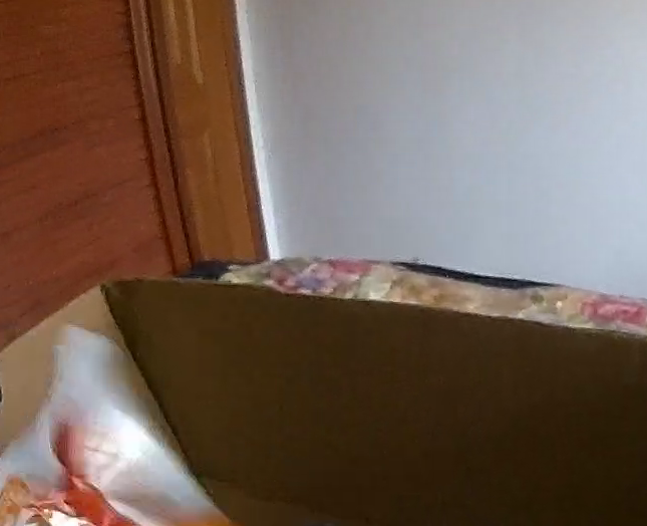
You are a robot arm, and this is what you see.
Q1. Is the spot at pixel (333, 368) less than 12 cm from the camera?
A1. Nope.

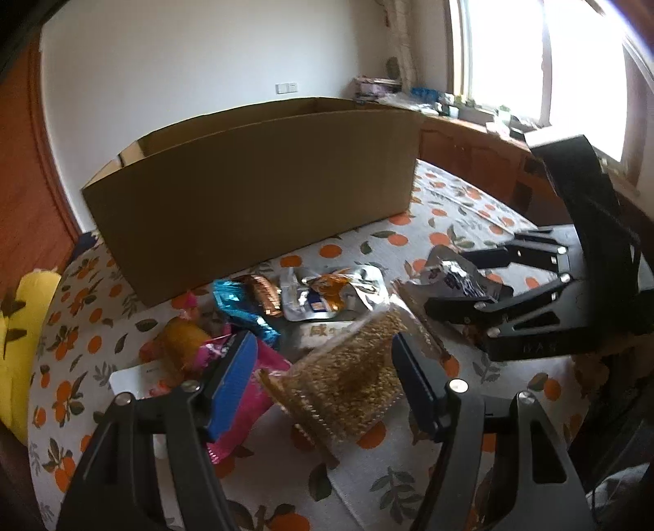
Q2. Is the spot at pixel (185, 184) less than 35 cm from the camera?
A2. Yep.

